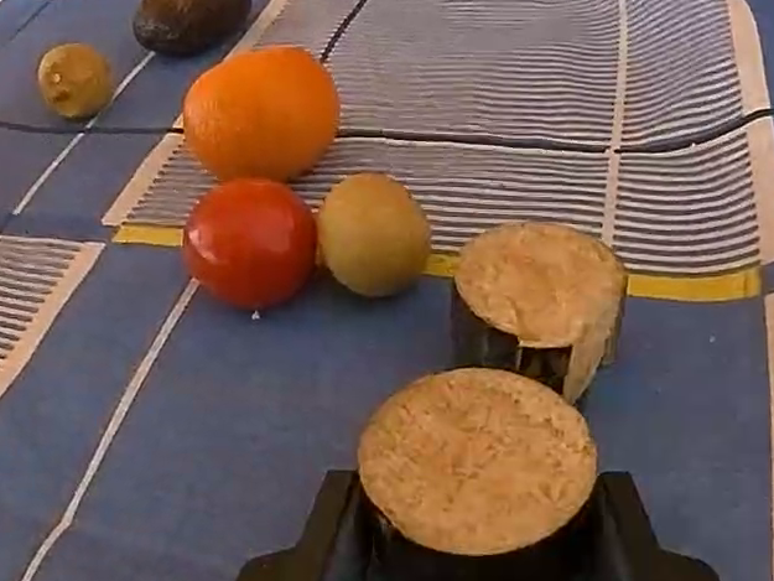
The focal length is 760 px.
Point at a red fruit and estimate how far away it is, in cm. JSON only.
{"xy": [249, 240], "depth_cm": 15.8}
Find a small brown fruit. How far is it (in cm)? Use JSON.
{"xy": [73, 79], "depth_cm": 22.4}
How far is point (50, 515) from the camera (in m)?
0.13
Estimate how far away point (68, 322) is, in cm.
16.9
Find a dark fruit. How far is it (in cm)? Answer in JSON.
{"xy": [191, 11], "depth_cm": 24.5}
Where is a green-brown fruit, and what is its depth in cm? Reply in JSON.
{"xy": [373, 234], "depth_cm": 15.7}
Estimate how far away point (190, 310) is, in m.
0.17
